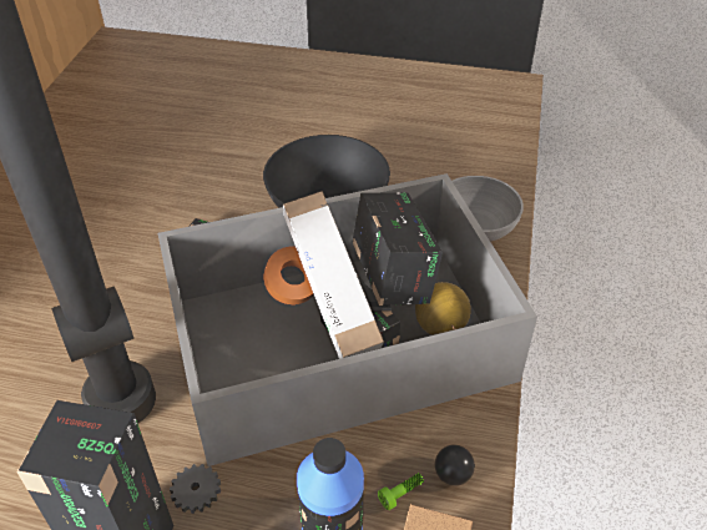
The bolt located at <398, 491> appears at a camera distance of 82.2 cm.
The gear located at <198, 495> has a depth from the camera of 82.8 cm.
The point at <198, 491> appears at a camera distance of 83.1 cm.
Of the bowl located at <323, 168> and the box located at <395, 248>, the one nearer the lens is the box.
